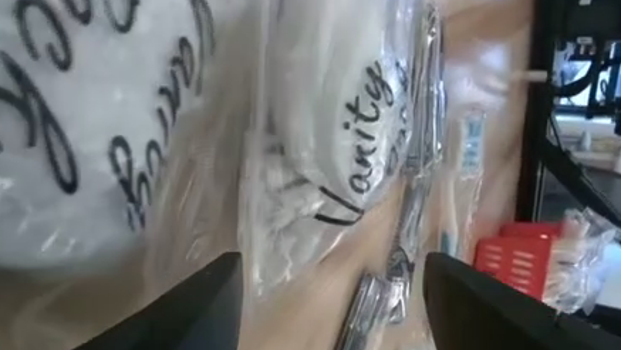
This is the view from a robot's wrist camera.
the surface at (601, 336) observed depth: 7 centimeters
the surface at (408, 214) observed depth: 24 centimeters
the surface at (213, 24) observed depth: 9 centimeters
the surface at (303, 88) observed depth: 10 centimeters
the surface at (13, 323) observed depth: 8 centimeters
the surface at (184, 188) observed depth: 11 centimeters
